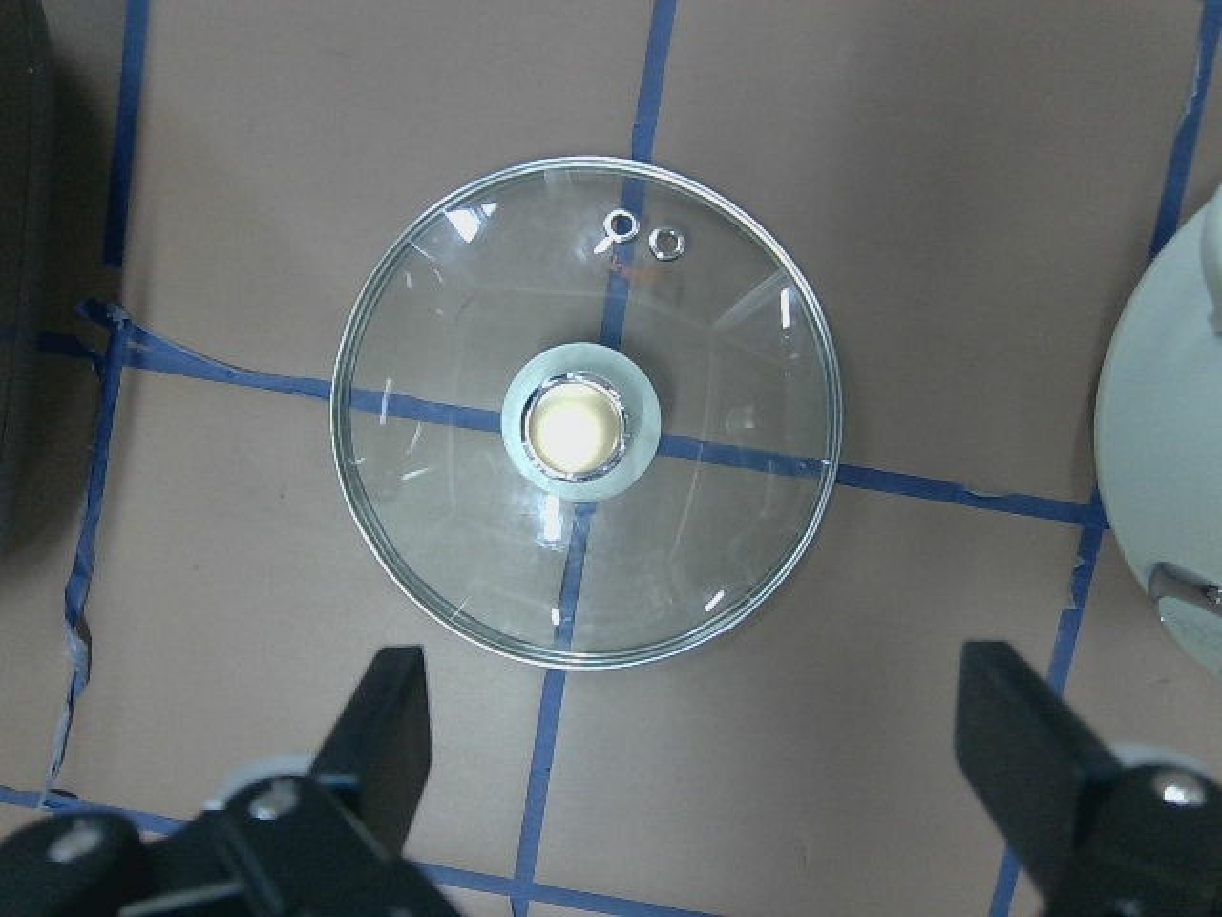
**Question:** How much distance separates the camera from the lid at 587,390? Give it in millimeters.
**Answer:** About 357 mm from the camera.

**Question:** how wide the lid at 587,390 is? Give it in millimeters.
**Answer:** Roughly 238 mm.

